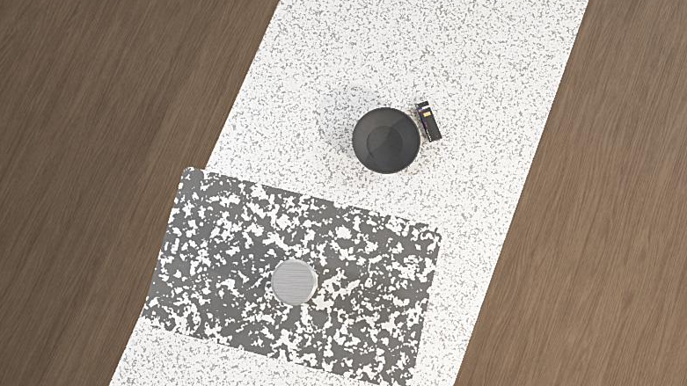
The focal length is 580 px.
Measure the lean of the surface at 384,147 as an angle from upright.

90°

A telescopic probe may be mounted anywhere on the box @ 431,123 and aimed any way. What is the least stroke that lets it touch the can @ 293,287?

28.9 centimetres

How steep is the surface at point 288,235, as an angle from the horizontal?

0°

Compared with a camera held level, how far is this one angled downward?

82°

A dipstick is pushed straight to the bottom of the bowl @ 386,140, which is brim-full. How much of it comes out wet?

2.6 centimetres

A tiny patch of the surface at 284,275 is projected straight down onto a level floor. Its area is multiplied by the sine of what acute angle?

90°

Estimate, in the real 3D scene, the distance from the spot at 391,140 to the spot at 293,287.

31.4 centimetres

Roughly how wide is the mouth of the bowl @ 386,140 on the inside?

10.9 centimetres

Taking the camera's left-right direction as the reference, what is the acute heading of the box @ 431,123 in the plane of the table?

70°

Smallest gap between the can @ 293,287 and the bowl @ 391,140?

18.3 centimetres

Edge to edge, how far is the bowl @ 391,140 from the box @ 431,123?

2.3 centimetres

